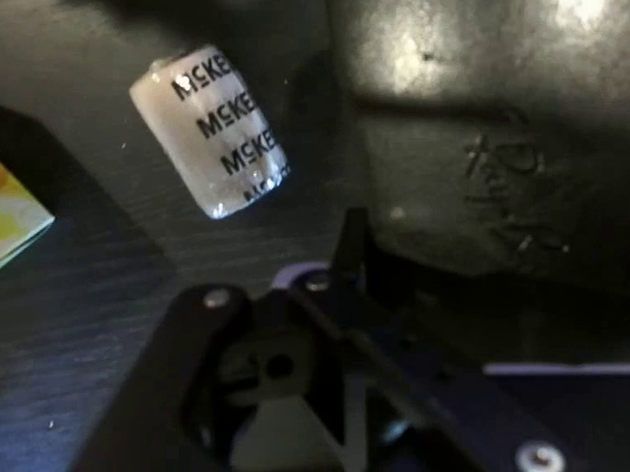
Operator: If the computer mouse @ (502,77) tows the roll @ (213,129) behind it, which way is the pair heading in the image, left or right?
Robot: Right
Operator: Is `depth(the roll @ (213,129)) - depth(the computer mouse @ (502,77))` positive or negative?
Robot: Positive
Operator: If someone meant to list the roll @ (213,129) and the computer mouse @ (502,77) from left to right but mistakenly went right to left, which would they name first, the roll @ (213,129) or the computer mouse @ (502,77)?
Robot: The computer mouse
